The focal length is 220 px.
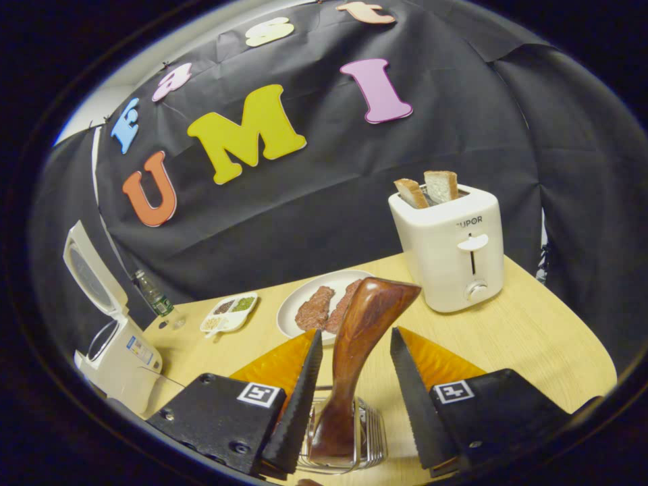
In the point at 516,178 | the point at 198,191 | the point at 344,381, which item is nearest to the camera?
the point at 344,381

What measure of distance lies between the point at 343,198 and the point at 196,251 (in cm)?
62.4

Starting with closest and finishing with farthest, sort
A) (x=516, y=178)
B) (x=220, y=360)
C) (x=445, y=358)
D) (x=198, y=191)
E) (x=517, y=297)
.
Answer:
(x=445, y=358) < (x=517, y=297) < (x=220, y=360) < (x=516, y=178) < (x=198, y=191)

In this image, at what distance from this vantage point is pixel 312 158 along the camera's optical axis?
63.2 cm

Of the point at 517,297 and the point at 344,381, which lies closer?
the point at 344,381

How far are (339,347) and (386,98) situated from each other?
71.9 cm

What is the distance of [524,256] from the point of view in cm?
58.1

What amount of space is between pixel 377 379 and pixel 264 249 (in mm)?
648

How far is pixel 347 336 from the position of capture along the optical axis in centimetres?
10.6

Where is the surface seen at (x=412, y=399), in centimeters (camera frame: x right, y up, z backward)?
(3.8, -8.3, -7.0)

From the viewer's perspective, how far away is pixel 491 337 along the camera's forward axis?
0.597 feet

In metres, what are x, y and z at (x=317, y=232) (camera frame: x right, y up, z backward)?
(-0.022, 0.040, -0.728)

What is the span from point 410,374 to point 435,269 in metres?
0.177

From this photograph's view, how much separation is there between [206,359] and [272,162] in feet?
2.115

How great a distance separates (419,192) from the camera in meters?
0.269

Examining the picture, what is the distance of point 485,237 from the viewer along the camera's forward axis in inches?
7.59

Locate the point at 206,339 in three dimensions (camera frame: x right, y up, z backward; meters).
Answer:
(-0.287, -0.253, -0.415)

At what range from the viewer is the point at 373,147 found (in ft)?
1.940

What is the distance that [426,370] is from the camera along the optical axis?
79 millimetres

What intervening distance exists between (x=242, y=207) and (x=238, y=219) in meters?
0.053

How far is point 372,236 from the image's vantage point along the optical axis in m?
0.709

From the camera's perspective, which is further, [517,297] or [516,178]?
[516,178]

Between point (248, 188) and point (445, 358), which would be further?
point (248, 188)
